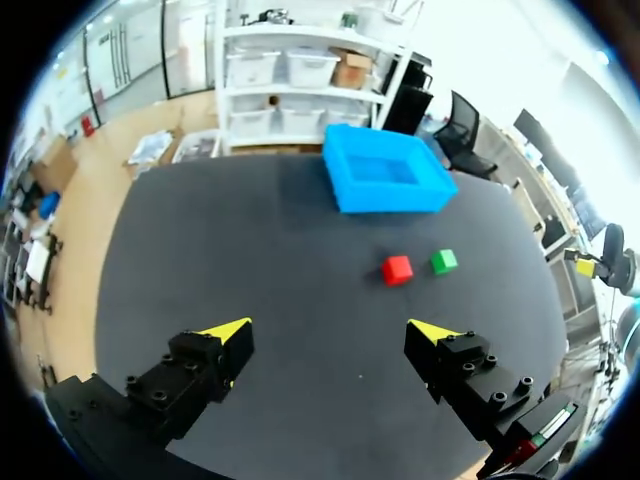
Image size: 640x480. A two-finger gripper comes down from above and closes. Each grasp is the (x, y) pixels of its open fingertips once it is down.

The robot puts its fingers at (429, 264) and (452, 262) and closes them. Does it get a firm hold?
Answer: Yes

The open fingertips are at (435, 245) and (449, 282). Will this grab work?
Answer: Yes

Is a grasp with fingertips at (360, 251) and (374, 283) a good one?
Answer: No

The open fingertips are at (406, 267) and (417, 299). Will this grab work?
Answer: No

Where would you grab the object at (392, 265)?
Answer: [[388, 255], [401, 289]]

